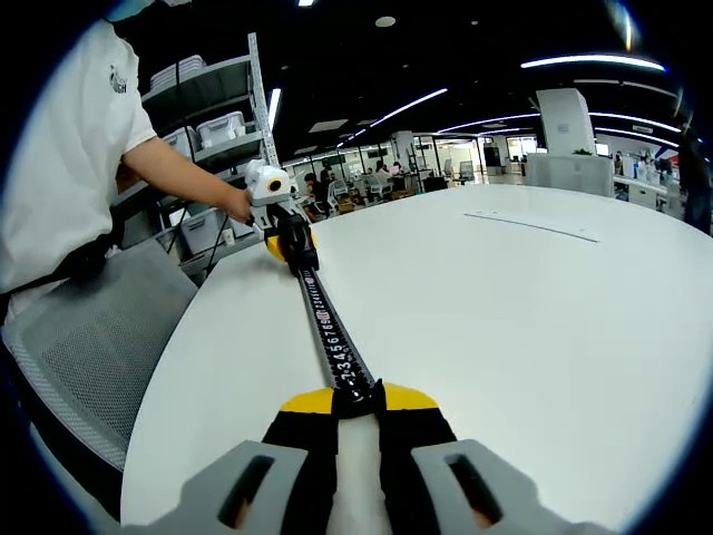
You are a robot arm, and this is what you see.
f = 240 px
the spot at column 165, row 232 depth value: 1078 millimetres
measured depth of the blade near column 333, row 340: 157 millimetres
closer one (the spot at column 416, row 346, the spot at column 300, row 318): the spot at column 416, row 346
the spot at column 521, row 299 to the blade near column 333, row 340 straight line: 158 millimetres
dist the spot at column 416, row 346 to the spot at column 469, row 360: 40 millimetres
